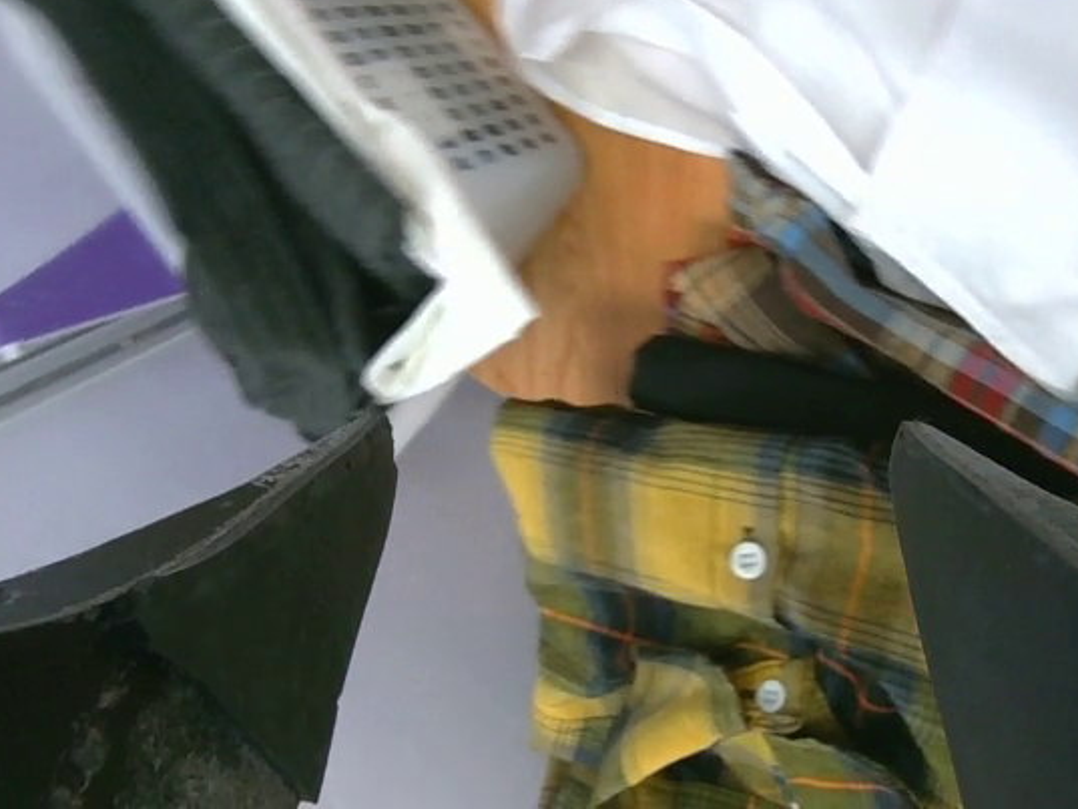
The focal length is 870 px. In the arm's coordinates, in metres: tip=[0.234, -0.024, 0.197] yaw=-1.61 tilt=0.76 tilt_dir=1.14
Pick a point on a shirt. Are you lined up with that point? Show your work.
Shirt: pixel (980, 25)
Going straight down, the gripper lands at: (1003, 164)
Gap right in the image: about -0.021 m
Gap up in the image: about 0.030 m
Image right, in the arm's axes = (cos(yaw), sin(yaw)) = (cos(-1.61), sin(-1.61)) = (-0.039, -0.999)
Image up, in the arm's axes = (-sin(yaw), cos(yaw)) = (0.999, -0.039)
Move = gap right * image right + gap up * image up = -0.021 * (-0.039, -0.999) + 0.030 * (0.999, -0.039) = (0.031, 0.020) m
Goal = tip + move = (0.234, -0.024) + (0.031, 0.020) = (0.265, -0.004) m
Distance to move = sqrt(0.031^2 + 0.020^2) = 0.037 m
Lined up (within 0.02 m)? 0.037 >= 0.02, so no
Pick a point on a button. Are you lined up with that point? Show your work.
Button: pixel (749, 559)
Going straight down, the gripper lands at: (1003, 164)
Gap right in the image: about -0.029 m
Gap up in the image: about -0.134 m
Image right, in the arm's axes = (cos(yaw), sin(yaw)) = (cos(-1.61), sin(-1.61)) = (-0.039, -0.999)
Image up, in the arm's axes = (-sin(yaw), cos(yaw)) = (0.999, -0.039)
Move = gap right * image right + gap up * image up = -0.029 * (-0.039, -0.999) + (-0.134) * (0.999, -0.039) = (-0.133, 0.034) m
Goal = tip + move = (0.234, -0.024) + (-0.133, 0.034) = (0.101, 0.010) m
Distance to move = sqrt((-0.133)^2 + 0.034^2) = 0.137 m
Lined up (within 0.02 m)? 0.137 >= 0.02, so no
